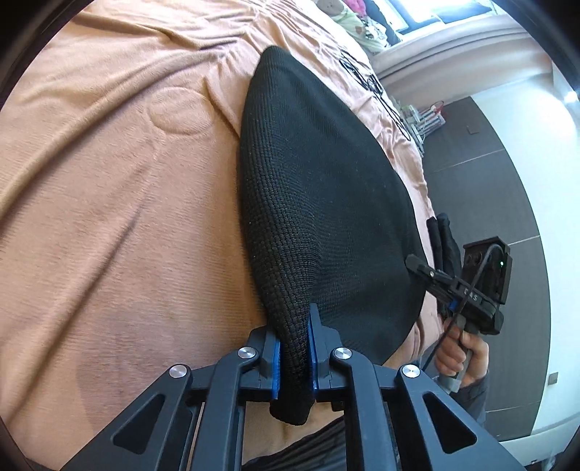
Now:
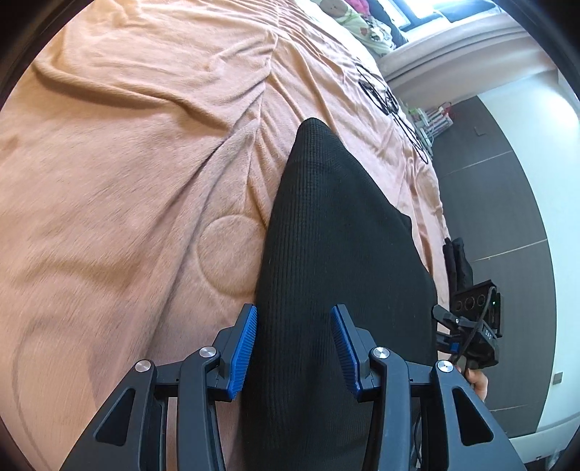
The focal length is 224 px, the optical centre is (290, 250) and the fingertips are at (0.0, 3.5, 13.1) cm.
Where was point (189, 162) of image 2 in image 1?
[160, 56]
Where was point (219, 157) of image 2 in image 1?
[184, 57]
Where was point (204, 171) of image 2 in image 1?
[171, 60]
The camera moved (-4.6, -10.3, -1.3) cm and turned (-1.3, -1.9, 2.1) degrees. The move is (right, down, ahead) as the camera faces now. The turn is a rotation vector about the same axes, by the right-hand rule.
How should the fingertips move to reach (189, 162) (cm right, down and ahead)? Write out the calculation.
Match in image 1: (160, 56)
Lens distortion: too large to triangulate
Estimated depth: about 11.7 cm
Right of the camera: about -6.1 cm
Down from the camera: about -5.3 cm
From the fingertips = (right, down, depth) - fingertips = (-6.1, -5.3, 11.7) - (0.0, 3.5, 13.1) = (-6.1, -8.8, -1.4) cm
Between the fingers? no
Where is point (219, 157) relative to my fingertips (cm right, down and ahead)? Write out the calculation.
Match in image 1: (184, 57)
Lens distortion: too large to triangulate
Estimated depth: about 12.9 cm
Right of the camera: about -4.6 cm
Down from the camera: about -6.0 cm
From the fingertips = (right, down, depth) - fingertips = (-4.6, -6.0, 12.9) - (0.0, 3.5, 13.1) = (-4.6, -9.5, -0.2) cm
Between the fingers? no
